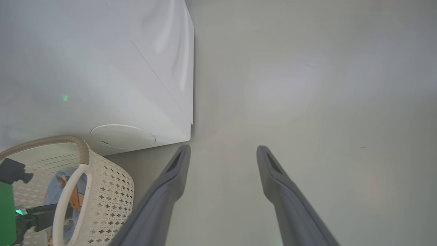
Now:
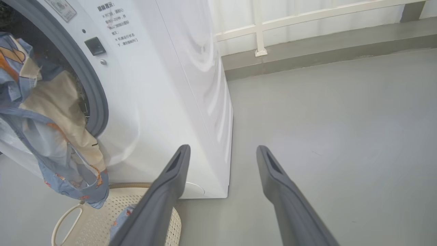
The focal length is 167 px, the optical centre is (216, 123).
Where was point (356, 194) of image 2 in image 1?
[358, 112]
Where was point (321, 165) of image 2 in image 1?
[312, 82]
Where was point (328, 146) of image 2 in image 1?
[319, 57]
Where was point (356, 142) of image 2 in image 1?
[355, 49]
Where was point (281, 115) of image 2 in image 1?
[257, 29]
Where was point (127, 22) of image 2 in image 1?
out of view
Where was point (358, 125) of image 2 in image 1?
[356, 28]
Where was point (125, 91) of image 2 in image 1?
out of view
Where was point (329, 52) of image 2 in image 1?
out of view
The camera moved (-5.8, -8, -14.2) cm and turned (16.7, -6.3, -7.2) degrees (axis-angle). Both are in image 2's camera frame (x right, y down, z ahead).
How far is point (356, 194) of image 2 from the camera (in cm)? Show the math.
Same point in image 1: (358, 112)
Lens distortion: too large to triangulate
Estimated depth: about 40.2 cm
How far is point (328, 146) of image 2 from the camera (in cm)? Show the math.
Same point in image 1: (319, 57)
Lens distortion: small
Without the rotation = (319, 57) rotated by (-16.7, 6.3, 7.2) degrees = (344, 120)
Shift in y = 120 - 146 = -26 px
Pixels from centre = 120 - 123 = -3 px
Depth = (focal length * move down - pixels from centre * move ahead) / shift = (167 * (-8) - (-3) * (-14.2)) / (-26) = (-1336 - 42.6) / (-26) = -1378.6 / (-26) = 53.0 cm
